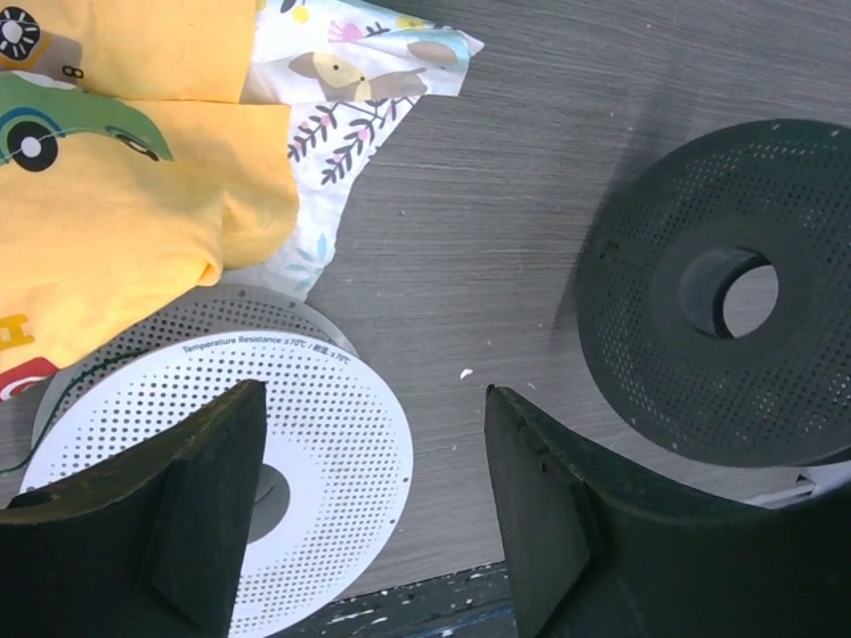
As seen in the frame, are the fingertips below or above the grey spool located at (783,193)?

In the frame, the fingertips are below the grey spool located at (783,193).

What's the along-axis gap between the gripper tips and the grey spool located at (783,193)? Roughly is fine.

16 centimeters along the approach axis.

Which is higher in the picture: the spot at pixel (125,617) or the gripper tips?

In the picture, the gripper tips appear higher than the spot at pixel (125,617).

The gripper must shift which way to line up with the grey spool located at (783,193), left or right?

That's right.

